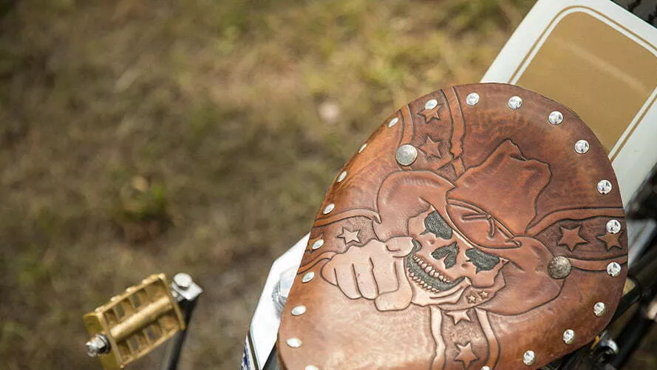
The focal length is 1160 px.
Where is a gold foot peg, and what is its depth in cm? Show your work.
Pixel: (133, 323)
Edge pixels: (89, 356), (171, 294)
Apparent size = √((171 − 89)² + (356 − 294)²) = 103 px
True size ≈ 9.8 cm
Distance = focal length × true size ÷ apparent size = 1160 × 9.8 ÷ 103 = 110.4 cm
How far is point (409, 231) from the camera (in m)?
0.955
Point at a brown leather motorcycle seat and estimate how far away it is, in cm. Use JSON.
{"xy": [455, 252], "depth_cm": 94.7}
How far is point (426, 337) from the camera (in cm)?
90.7
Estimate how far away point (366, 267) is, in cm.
93.1
